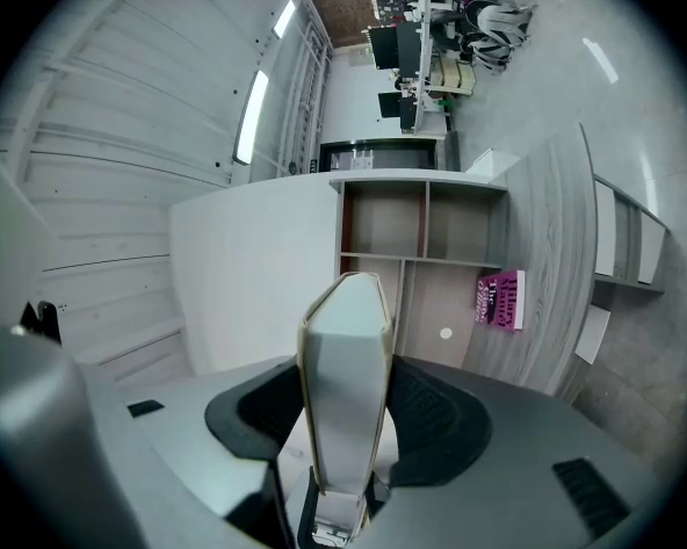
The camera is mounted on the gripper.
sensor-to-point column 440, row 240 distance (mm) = 604
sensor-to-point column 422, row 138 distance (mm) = 1985
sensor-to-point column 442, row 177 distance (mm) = 568
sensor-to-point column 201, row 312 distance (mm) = 1097
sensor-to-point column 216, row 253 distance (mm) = 950
